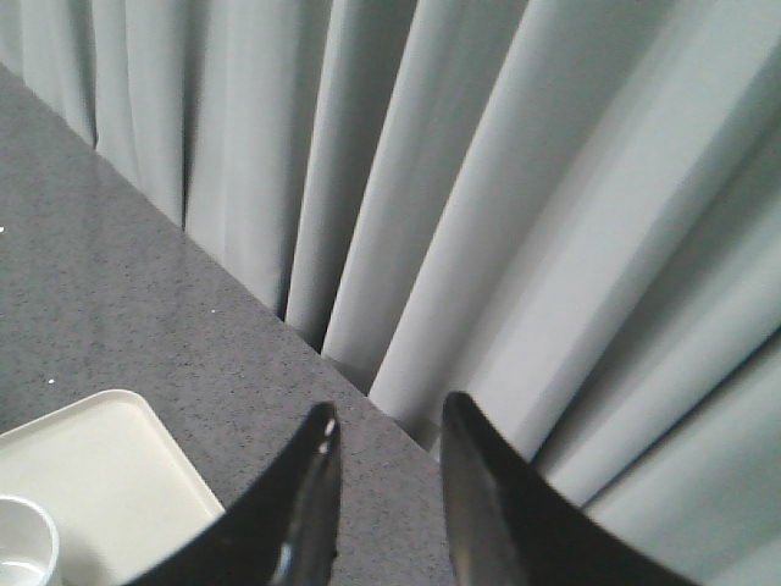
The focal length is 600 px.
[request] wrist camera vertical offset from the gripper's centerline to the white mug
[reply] down 257 millimetres
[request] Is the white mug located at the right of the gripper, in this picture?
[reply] no
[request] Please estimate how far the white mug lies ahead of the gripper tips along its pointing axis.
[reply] 250 millimetres
